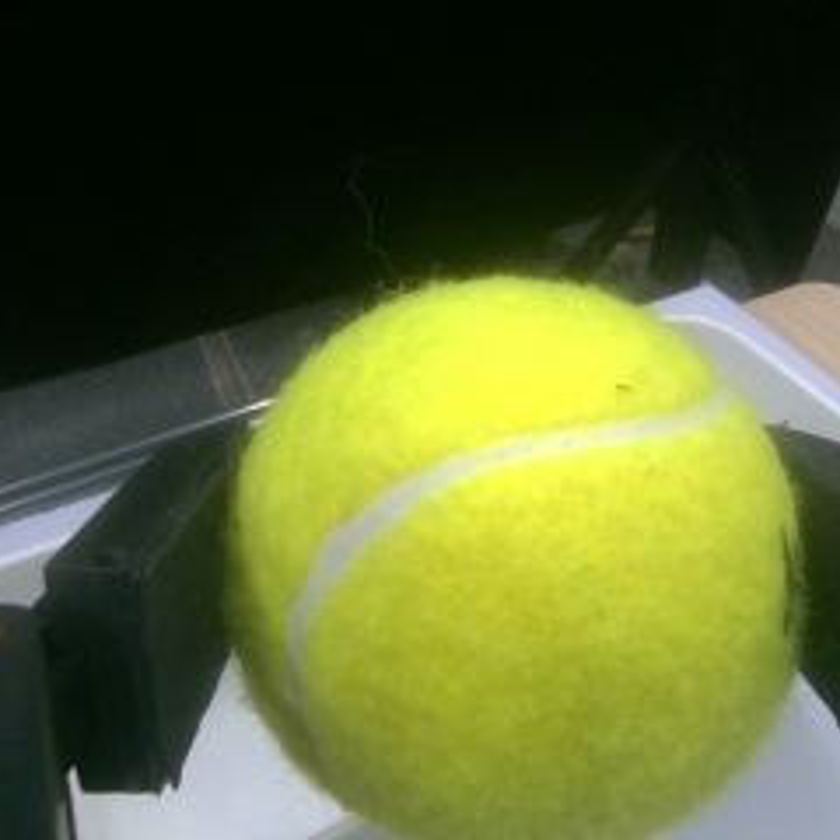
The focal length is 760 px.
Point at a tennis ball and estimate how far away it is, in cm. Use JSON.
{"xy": [512, 621], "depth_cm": 6.9}
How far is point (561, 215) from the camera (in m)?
1.381
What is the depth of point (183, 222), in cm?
108.5
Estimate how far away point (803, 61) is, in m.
1.130
